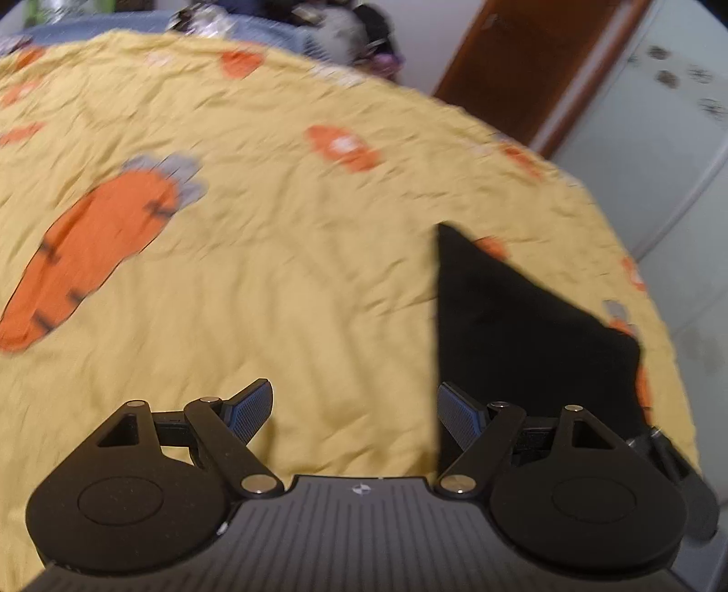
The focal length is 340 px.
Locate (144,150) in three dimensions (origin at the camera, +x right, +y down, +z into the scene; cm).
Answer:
(-20.5, -14.7, 24.9)

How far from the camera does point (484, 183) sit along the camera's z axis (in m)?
0.445

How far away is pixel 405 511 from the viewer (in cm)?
5.1

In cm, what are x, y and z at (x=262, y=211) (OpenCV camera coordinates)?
(-7.9, -7.6, 25.7)

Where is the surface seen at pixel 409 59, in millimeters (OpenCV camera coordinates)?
(339, -1702, 1879)

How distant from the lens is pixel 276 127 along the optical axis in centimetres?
34.3

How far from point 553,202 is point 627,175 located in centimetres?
72.7

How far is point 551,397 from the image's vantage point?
0.247 metres

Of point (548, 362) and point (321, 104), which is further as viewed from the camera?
point (321, 104)

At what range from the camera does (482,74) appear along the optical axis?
1.889m

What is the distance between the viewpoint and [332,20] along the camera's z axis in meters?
1.368

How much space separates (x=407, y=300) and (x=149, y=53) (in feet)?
2.061

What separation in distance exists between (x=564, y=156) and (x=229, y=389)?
63.79 inches

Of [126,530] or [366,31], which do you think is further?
[366,31]

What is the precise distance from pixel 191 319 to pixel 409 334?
0.147m

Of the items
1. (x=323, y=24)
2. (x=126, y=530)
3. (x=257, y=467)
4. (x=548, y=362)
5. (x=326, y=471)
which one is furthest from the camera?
(x=323, y=24)

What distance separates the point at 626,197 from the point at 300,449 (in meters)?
1.239

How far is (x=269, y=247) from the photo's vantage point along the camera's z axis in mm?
239

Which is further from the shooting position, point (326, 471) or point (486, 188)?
point (486, 188)

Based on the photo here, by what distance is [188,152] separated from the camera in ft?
0.878

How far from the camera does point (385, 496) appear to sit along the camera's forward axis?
0.056 meters

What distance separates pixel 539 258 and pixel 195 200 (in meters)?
0.380

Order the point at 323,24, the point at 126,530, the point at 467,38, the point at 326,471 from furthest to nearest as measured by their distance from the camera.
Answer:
the point at 467,38 → the point at 323,24 → the point at 326,471 → the point at 126,530
